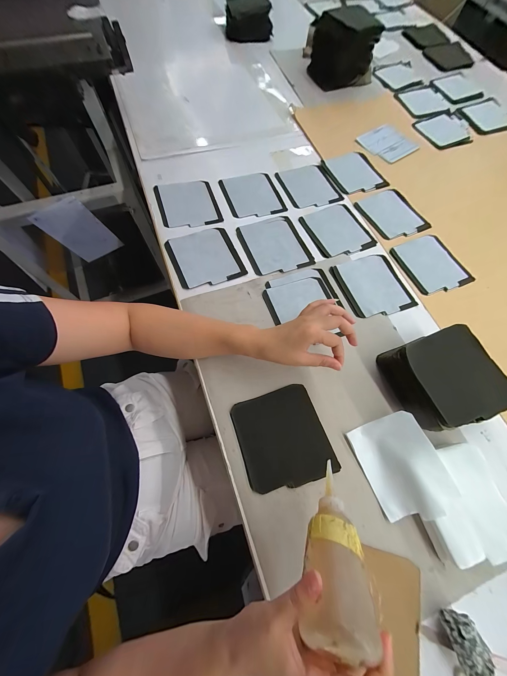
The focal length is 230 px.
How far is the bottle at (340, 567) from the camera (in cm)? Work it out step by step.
Edge pixels: (329, 460), (345, 665)
Physical size ≈ 22.8 cm
Size in the image = √((345 - 329)² + (665 - 460)²) = 206 px
Depth = focal length · physical size / size in the image = 230 · 22.8 / 206 = 25.5 cm
